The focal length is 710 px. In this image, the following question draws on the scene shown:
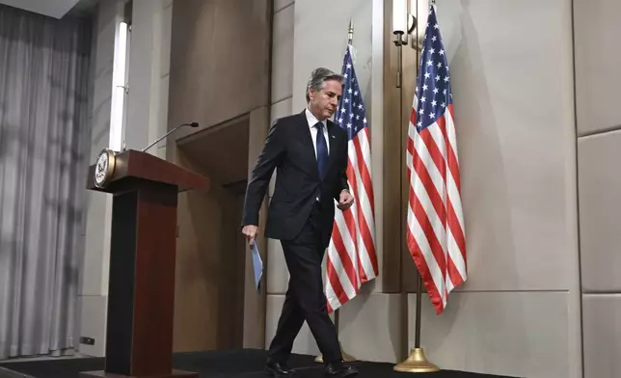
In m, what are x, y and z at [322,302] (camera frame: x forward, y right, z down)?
(3.19, 0.05, 0.51)

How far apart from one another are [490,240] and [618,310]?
2.61 feet

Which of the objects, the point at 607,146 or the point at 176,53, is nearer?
the point at 607,146

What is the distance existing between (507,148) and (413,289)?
1055 millimetres

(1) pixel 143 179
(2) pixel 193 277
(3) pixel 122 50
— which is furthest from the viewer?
(3) pixel 122 50

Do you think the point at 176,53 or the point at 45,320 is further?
the point at 45,320

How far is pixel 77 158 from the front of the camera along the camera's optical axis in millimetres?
8992

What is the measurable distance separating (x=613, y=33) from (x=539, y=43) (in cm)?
40

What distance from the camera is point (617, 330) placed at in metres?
3.33

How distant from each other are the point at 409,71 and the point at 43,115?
576cm

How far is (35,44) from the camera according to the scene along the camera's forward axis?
8.84 meters

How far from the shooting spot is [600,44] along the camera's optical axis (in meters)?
3.58

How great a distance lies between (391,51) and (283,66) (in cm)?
137

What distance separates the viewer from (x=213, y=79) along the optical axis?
648cm

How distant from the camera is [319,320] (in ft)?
10.2

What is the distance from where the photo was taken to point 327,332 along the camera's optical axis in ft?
10.3

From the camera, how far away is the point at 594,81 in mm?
3592

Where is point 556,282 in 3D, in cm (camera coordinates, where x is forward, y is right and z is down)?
(357, 124, 47)

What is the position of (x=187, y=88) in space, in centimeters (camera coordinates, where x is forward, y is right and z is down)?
(689, -120, -98)

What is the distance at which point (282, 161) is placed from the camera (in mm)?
3424

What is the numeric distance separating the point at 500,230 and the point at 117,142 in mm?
5356

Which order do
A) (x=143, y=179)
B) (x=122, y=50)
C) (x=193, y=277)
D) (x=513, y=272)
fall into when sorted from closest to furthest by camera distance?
1. (x=143, y=179)
2. (x=513, y=272)
3. (x=193, y=277)
4. (x=122, y=50)

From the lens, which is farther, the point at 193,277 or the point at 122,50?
the point at 122,50
